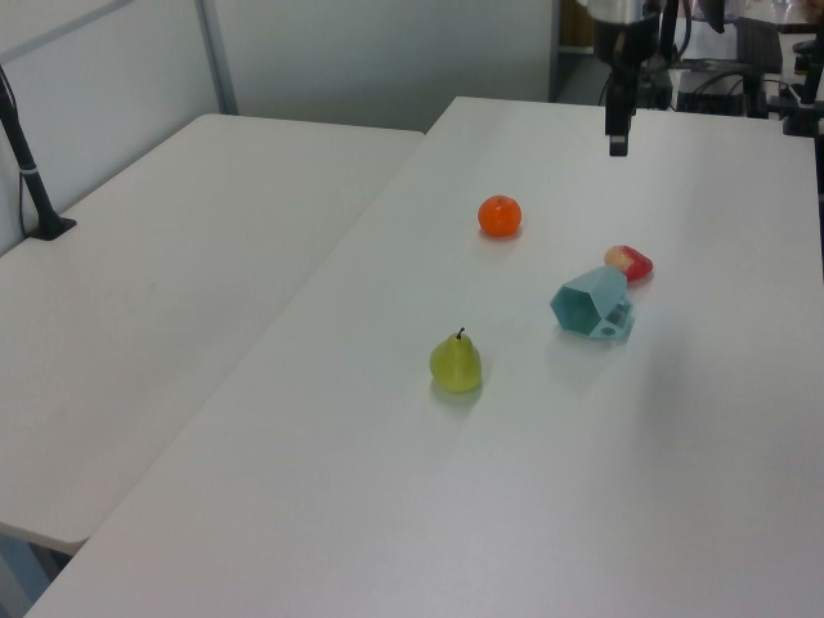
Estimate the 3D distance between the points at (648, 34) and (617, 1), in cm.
6.0
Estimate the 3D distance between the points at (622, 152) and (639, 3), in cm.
18.3
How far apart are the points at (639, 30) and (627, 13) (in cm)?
2.9
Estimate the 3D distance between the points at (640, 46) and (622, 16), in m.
0.049
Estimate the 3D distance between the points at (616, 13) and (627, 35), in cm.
3.3
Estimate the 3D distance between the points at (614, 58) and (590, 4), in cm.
6.7
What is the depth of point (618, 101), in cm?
90.7
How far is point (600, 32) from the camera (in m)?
0.899
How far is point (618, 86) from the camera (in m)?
0.903
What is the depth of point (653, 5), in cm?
85.0
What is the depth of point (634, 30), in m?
0.877
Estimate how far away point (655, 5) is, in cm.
84.9
